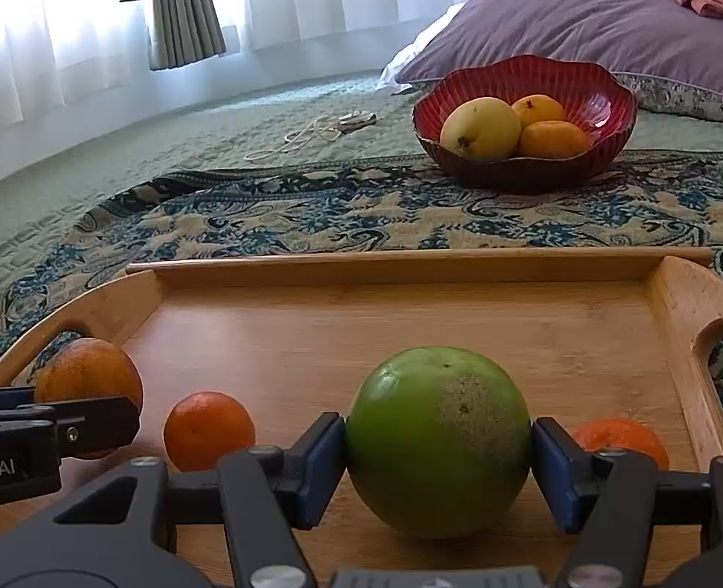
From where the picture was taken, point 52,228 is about 63.0 centimeters away.
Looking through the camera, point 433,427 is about 11.9 centimeters away.
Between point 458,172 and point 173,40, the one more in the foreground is point 458,172.
